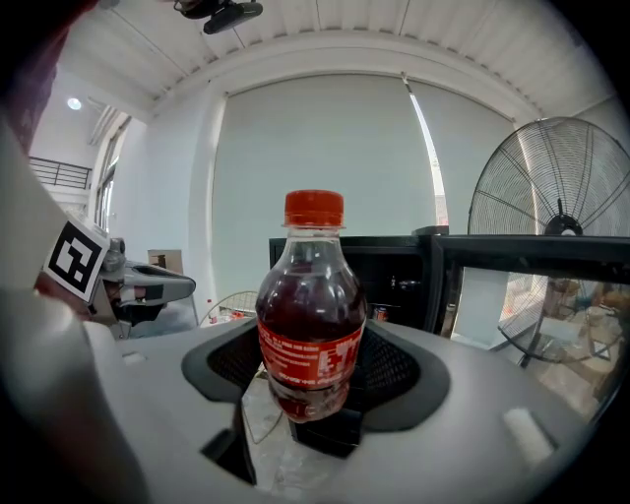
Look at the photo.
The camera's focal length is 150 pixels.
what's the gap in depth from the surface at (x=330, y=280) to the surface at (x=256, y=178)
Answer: about 97.0 centimetres
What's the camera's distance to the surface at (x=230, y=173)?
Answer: about 105.8 centimetres
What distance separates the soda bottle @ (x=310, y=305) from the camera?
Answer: about 5.7 centimetres
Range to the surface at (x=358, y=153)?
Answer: about 92.4 centimetres
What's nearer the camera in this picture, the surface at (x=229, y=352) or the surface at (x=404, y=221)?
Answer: the surface at (x=229, y=352)
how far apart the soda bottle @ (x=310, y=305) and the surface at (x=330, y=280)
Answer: about 1.4 centimetres
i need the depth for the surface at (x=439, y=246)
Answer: about 17.8 centimetres
